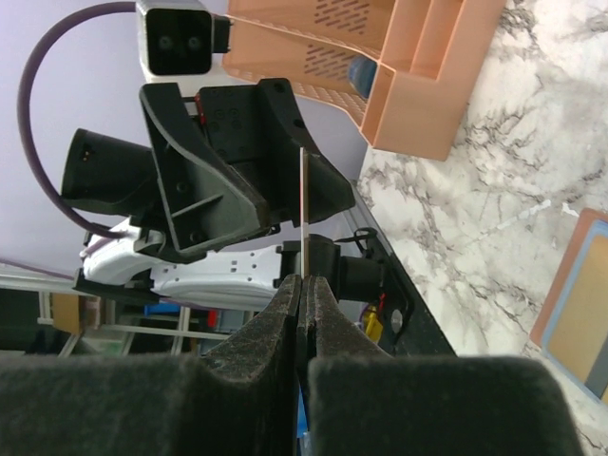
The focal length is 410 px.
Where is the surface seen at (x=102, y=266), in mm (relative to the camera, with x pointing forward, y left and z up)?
(505, 242, -46)

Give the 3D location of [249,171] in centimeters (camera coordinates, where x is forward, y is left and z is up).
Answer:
(26.6, 3.4, 3.6)

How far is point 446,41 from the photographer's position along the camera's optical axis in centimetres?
42.5

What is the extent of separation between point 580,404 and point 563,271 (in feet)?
0.281

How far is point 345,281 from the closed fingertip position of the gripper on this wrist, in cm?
41.5

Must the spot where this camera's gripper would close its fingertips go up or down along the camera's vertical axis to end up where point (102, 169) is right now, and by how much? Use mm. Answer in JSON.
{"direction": "up", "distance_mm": 61}

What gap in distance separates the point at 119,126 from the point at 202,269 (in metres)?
0.348

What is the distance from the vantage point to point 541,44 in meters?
0.331

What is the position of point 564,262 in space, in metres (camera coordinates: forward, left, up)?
(0.273, -0.180, -0.024)

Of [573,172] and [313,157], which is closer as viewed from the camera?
[313,157]

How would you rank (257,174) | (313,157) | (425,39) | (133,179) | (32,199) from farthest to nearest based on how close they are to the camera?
1. (32,199)
2. (425,39)
3. (133,179)
4. (257,174)
5. (313,157)

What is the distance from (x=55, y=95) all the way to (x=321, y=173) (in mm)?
680

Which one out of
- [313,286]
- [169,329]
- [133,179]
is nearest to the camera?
[313,286]

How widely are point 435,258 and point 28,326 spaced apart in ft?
9.502

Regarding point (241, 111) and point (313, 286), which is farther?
point (241, 111)

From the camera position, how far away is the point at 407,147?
451mm

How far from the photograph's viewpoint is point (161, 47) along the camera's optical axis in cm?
25.8

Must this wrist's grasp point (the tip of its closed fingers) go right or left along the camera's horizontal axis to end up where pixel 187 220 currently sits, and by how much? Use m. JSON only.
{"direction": "left", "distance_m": 0.067}

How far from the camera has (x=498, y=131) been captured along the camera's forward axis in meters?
0.373

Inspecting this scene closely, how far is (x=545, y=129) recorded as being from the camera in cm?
31.3

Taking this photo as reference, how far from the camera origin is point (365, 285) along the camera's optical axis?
562 mm

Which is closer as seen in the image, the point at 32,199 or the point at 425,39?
the point at 425,39

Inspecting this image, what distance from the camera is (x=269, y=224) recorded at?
7.27 inches

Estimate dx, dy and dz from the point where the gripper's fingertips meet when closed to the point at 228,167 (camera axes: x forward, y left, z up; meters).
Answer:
(0.057, 0.038, 0.049)

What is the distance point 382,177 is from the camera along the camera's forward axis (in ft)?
2.164

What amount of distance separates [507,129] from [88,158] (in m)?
0.341

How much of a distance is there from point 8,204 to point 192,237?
71.9 centimetres
